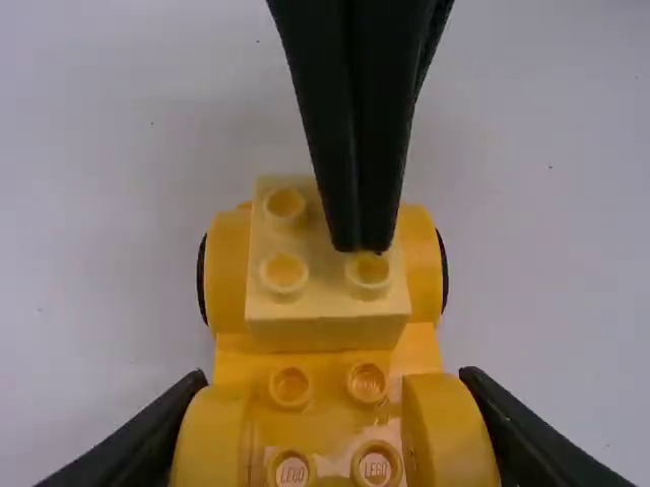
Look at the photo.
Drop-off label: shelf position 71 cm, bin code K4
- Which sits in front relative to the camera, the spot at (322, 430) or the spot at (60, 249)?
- the spot at (322, 430)
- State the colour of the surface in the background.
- The background surface is a pale greyish white.
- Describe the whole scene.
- A pale yellow toy brick sits on top of a deeper yellow toy vehicle with rounded wheel arches and dark wheels. A black, tapered tool reaches down from the top of the photo over the brick. The plain pale surface around them has a few tiny dark specks.
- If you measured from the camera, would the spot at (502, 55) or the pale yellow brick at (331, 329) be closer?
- the pale yellow brick at (331, 329)
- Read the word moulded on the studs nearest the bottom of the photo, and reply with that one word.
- LEGO
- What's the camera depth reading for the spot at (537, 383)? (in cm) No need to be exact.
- 11 cm
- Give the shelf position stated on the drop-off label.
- The shelf position is 71 cm.
